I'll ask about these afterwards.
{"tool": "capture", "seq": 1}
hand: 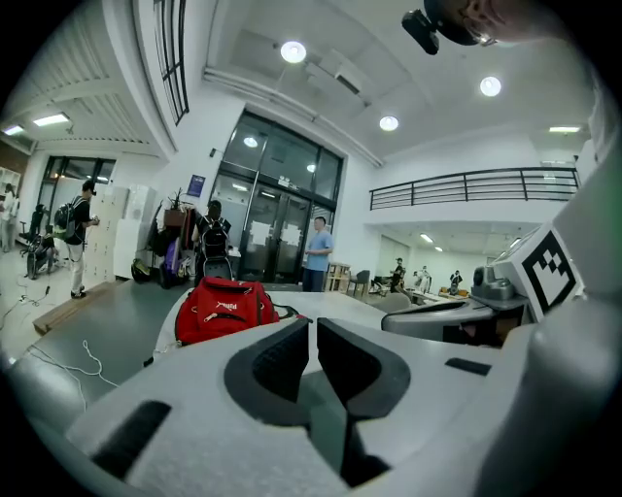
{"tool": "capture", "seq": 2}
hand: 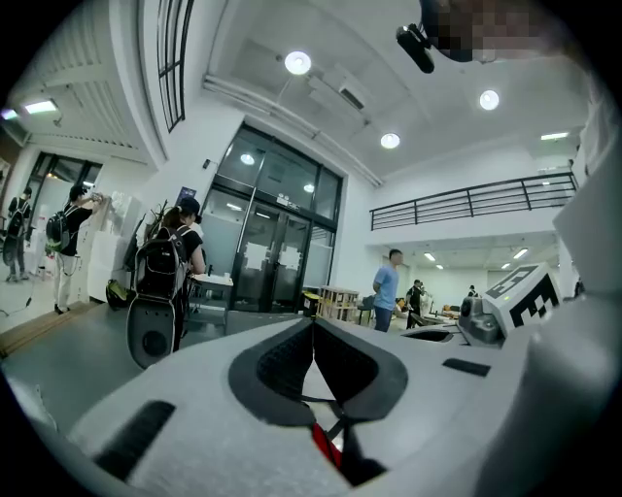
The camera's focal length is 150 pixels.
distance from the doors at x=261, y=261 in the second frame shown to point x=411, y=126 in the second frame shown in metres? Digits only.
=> 5.11
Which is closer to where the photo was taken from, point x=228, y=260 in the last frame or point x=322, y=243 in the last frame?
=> point x=228, y=260 in the last frame
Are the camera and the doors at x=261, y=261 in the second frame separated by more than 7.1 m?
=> no
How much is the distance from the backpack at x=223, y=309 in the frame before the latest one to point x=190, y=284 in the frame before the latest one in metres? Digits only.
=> 2.65
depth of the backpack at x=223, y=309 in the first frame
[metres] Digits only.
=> 0.44
